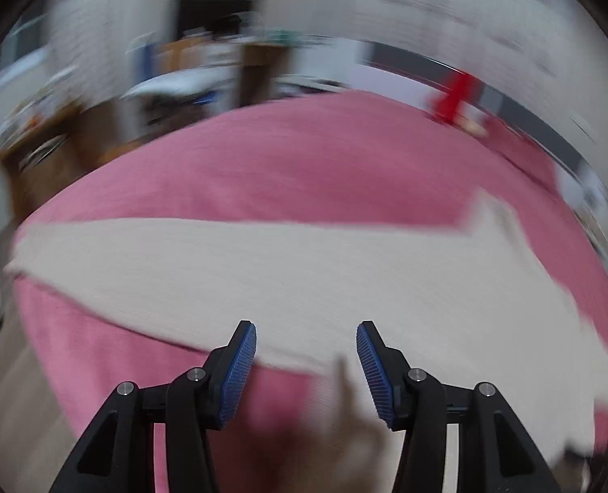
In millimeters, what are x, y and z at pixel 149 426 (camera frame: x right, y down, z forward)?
(-53, 60, 54)

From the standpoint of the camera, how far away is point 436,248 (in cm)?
24.9

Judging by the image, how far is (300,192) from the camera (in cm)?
28.9

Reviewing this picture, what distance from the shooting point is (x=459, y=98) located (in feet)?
4.008

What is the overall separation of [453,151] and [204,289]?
2.572 ft

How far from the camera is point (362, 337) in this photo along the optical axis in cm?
10.3

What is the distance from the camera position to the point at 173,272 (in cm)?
18.2

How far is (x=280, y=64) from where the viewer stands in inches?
69.26

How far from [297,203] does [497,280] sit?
0.255 metres

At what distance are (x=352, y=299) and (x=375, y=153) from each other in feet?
1.145

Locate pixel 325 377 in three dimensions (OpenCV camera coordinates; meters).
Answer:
(0.014, 0.083, 0.141)

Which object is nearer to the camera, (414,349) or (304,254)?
(414,349)

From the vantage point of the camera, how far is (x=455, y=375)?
5.68 inches

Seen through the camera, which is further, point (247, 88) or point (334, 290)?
point (247, 88)

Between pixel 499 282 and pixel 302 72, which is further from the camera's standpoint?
pixel 302 72

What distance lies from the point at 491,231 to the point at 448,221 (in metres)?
0.089

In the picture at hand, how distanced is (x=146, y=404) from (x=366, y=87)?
2080 mm

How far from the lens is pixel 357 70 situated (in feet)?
5.078

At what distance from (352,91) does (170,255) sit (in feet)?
4.686

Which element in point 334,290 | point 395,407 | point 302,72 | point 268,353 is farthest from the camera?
point 302,72

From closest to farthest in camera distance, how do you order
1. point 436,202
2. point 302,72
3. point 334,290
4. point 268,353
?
point 268,353 < point 334,290 < point 436,202 < point 302,72

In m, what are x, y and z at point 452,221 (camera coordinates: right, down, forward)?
(0.206, -0.037, 0.301)

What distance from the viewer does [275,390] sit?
131 millimetres
